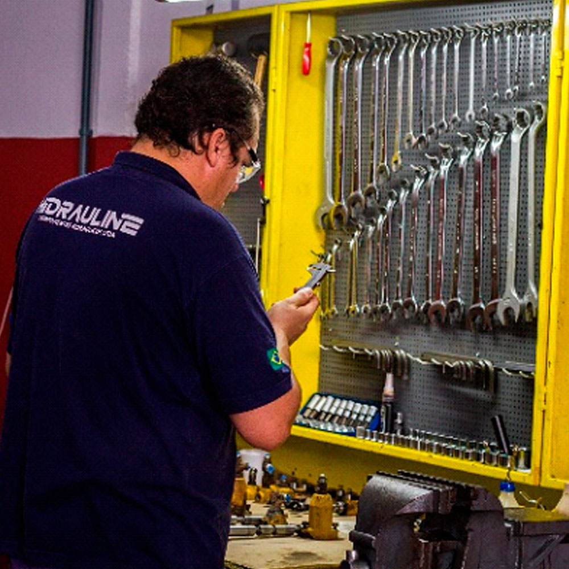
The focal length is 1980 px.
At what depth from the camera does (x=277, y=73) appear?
6.11 meters

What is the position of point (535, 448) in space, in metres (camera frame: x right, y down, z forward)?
(0.62, 0.40, 4.90)

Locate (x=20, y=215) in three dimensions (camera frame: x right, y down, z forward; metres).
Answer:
(-0.96, -0.25, 7.22)

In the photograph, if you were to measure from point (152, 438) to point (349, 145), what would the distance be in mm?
3303

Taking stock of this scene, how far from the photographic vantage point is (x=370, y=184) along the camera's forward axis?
19.7ft

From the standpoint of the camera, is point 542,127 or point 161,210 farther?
point 542,127

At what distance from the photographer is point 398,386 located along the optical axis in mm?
5896

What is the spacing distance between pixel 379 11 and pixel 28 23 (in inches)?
69.8

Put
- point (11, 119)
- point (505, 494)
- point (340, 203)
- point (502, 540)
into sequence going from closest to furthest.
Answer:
point (502, 540) < point (505, 494) < point (340, 203) < point (11, 119)

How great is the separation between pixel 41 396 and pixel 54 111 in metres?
4.41

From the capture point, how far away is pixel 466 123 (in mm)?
5586

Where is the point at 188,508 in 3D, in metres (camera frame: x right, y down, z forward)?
(-0.14, 0.34, 2.97)

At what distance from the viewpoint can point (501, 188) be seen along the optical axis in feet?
17.7

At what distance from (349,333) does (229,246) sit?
3218 mm

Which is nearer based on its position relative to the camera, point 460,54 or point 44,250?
point 44,250

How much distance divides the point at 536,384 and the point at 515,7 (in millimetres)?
1141

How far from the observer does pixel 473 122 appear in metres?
5.54

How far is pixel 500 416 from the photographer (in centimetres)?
524

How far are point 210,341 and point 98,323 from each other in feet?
0.55

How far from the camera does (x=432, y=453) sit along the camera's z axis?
207 inches

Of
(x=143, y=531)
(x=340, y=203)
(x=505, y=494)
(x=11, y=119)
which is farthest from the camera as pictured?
(x=11, y=119)

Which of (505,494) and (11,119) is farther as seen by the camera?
(11,119)

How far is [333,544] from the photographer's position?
15.9ft
